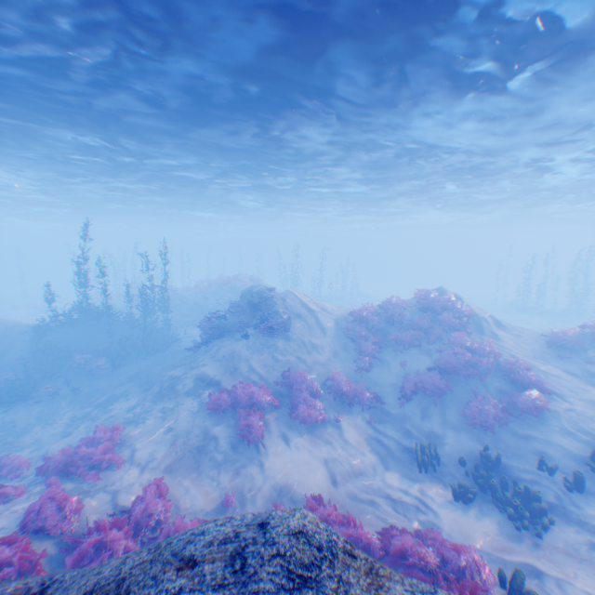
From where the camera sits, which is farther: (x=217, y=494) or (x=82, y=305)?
(x=82, y=305)

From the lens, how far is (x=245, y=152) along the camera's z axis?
17.9m

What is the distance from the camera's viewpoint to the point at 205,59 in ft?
31.5

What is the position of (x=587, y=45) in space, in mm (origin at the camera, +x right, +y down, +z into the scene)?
(8601, -7497, 8836)

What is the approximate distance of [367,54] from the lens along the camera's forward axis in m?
9.29

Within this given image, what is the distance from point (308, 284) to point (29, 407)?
61875 mm

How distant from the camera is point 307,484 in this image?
921 centimetres

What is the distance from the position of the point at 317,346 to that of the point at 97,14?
14.0 metres

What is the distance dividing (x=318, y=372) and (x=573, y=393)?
1046 cm

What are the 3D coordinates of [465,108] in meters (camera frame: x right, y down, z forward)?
(7.10, -8.01, 12.59)

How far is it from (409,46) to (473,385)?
1261 centimetres

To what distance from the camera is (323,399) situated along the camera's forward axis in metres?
12.8

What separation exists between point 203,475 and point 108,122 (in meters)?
15.8

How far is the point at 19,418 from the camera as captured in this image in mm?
14109

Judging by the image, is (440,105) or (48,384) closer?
(440,105)

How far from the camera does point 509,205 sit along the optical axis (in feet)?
117

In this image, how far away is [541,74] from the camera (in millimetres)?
10281

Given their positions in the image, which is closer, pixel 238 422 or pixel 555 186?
pixel 238 422

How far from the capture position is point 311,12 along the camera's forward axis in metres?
7.72

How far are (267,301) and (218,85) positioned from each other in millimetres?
10185

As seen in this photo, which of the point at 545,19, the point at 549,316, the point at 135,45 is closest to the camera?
the point at 545,19

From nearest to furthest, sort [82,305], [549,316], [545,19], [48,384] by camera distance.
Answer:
[545,19] → [48,384] → [82,305] → [549,316]

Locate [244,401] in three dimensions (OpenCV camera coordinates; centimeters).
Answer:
(-203, 400, 1149)
